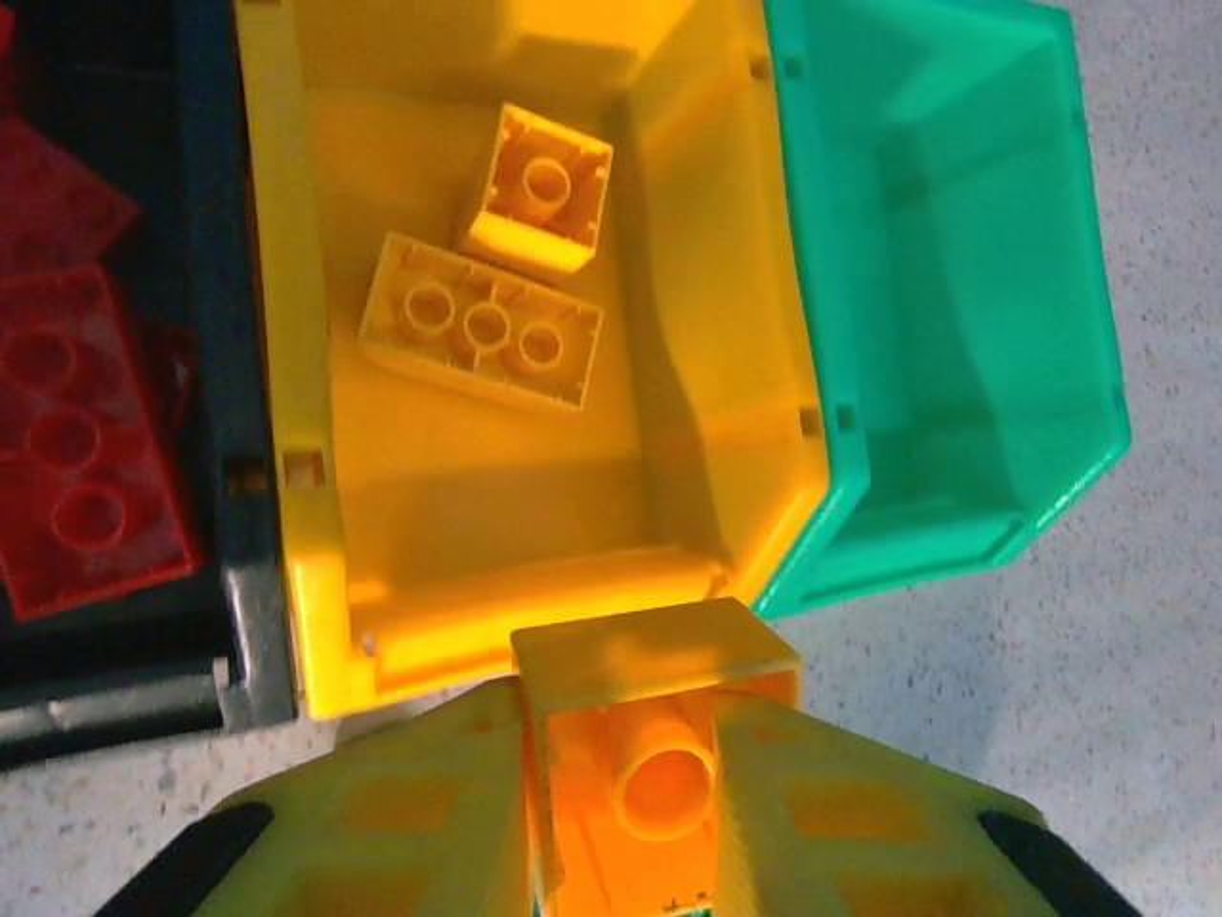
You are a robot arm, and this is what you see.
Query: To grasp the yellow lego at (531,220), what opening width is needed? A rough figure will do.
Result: Just about 3 cm.
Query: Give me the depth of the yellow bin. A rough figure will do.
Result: Approximately 22 cm.
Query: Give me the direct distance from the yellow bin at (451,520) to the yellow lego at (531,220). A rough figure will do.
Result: Somewhere around 9 cm.
